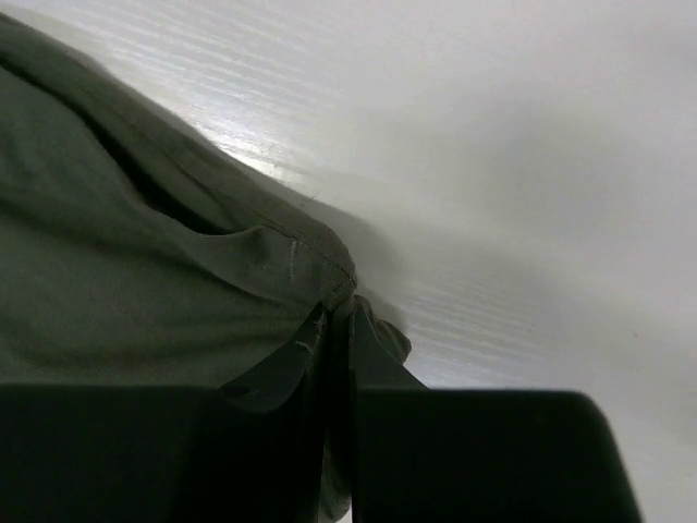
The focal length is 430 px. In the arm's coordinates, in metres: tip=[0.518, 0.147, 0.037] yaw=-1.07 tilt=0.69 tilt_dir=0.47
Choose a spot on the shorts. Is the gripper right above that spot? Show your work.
Shorts: at (132, 274)
Spot straight below the gripper: (342, 298)
Gap right in the image ≈ -0.075 m
Gap up in the image ≈ 0.013 m
Image right, in the arm's axes = (cos(yaw), sin(yaw)) = (cos(-1.07), sin(-1.07)) = (0.480, -0.877)
Image up, in the arm's axes = (-sin(yaw), cos(yaw)) = (0.877, 0.480)
Move = gap right · image right + gap up · image up = -0.075 · (0.480, -0.877) + 0.013 · (0.877, 0.480) = (-0.025, 0.072) m
New position = tip + move = (0.518, 0.147) + (-0.025, 0.072) = (0.493, 0.219) m
Distance to move = √((-0.025)² + 0.072²) = 0.076 m
Lined up (within 0.02 m)? 0.076 ≥ 0.02, so no
